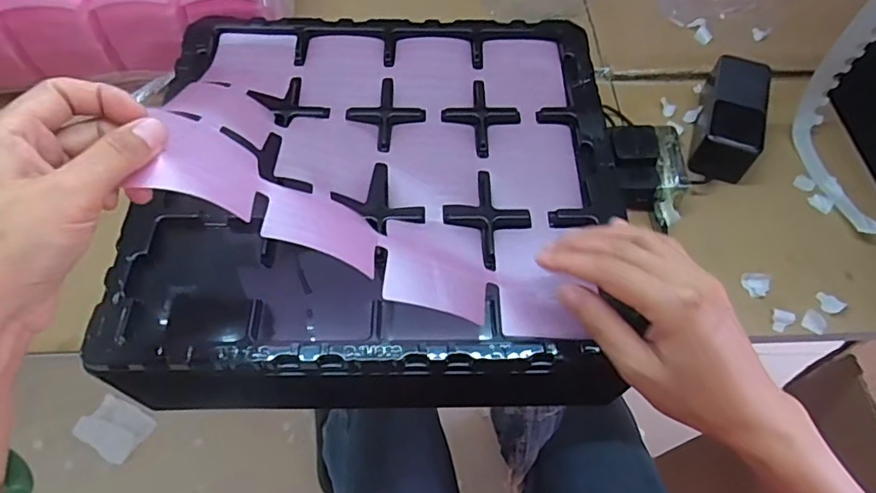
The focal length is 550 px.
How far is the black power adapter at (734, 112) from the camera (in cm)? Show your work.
Edges: (744, 58), (719, 180)
Actual size ≈ 13.0 cm
Size in the image = √((744 - 719)² + (180 - 58)²) = 125 px
Depth = focal length × actual size / size in the image = 550 × 13.0 / 125 = 57.2 cm
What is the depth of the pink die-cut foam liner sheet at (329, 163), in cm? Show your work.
Edges: (128, 186), (583, 198)
Actual size ≈ 33.2 cm
Size in the image = √((583 - 128)² + (198 - 186)²) = 455 px
Depth = focal length × actual size / size in the image = 550 × 33.2 / 455 = 40.1 cm
